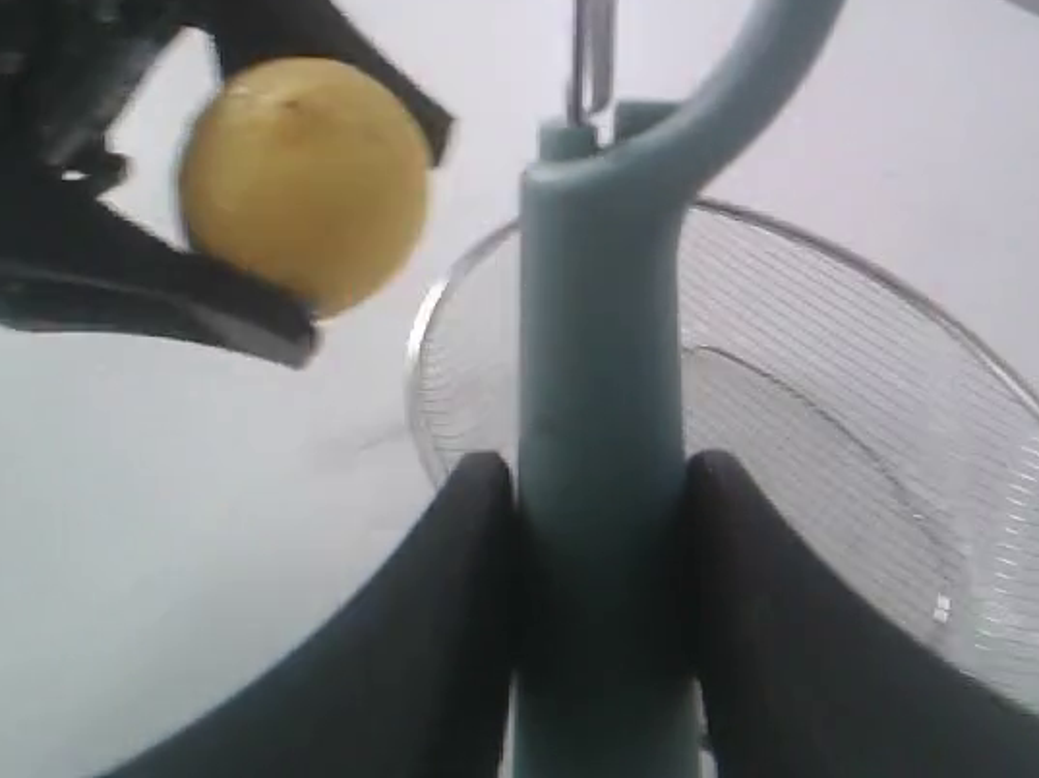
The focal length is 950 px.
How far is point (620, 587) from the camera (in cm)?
10.1
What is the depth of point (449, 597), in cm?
8.5
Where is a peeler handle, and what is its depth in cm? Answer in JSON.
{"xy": [602, 432], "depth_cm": 10.1}
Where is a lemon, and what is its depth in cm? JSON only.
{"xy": [302, 184], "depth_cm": 21.0}
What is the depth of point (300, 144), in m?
0.210
